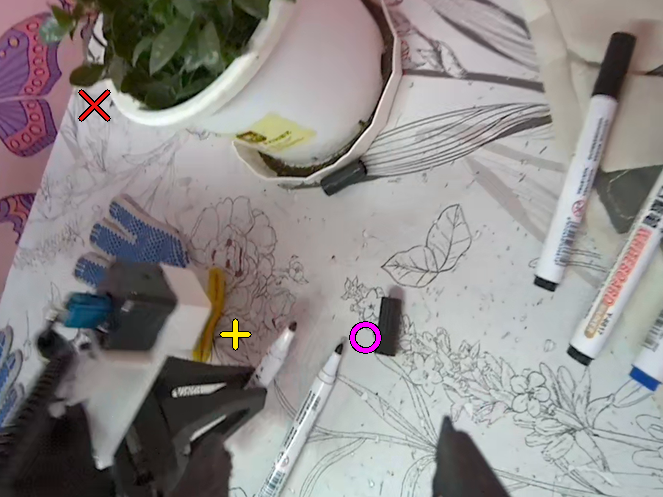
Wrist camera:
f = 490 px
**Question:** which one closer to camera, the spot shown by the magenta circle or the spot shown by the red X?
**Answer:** The spot shown by the magenta circle.

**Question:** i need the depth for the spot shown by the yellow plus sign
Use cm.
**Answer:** 41.0 centimeters.

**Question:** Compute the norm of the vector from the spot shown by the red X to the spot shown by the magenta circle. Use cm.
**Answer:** 45.7 centimeters.

